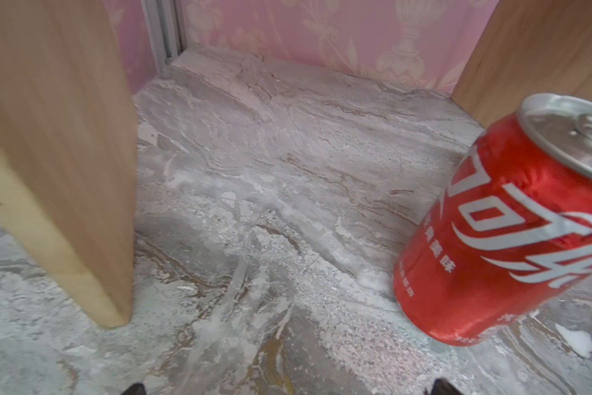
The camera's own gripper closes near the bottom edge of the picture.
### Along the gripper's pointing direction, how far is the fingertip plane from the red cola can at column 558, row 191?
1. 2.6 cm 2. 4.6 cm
1

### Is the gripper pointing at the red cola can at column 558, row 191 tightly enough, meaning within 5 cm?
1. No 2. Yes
1

